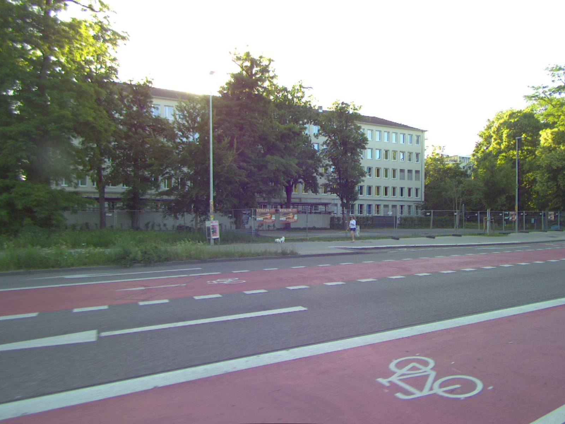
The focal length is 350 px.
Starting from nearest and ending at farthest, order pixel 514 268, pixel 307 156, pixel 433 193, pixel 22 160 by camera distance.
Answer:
pixel 514 268
pixel 22 160
pixel 307 156
pixel 433 193

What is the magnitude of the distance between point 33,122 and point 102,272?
10570 millimetres

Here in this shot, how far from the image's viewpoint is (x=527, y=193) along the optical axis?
55.5 metres

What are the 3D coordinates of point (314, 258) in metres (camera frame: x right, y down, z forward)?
(1.22, 1.68, 13.09)

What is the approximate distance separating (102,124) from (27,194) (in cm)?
486

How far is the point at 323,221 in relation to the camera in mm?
47902

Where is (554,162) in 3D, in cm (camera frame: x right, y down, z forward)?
(3250, -569, 4153)

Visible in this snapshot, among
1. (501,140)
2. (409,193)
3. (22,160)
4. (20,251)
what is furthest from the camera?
(409,193)

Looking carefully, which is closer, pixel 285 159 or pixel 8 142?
pixel 8 142

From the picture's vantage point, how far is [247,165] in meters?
25.9

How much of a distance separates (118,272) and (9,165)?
11895mm

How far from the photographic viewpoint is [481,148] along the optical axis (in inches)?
2623

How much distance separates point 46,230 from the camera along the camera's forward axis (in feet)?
54.6

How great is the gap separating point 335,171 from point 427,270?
40.8 metres

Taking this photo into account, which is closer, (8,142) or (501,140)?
(8,142)

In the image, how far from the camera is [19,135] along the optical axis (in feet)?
52.0

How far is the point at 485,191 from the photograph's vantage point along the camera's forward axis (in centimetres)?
2920

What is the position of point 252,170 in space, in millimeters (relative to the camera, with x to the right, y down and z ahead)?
(-2655, -3505, 30645)

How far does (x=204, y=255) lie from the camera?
13.1 meters

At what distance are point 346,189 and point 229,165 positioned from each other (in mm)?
26229

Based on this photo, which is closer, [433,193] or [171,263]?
[171,263]

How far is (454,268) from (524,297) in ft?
11.8

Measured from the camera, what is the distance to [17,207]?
16580 millimetres
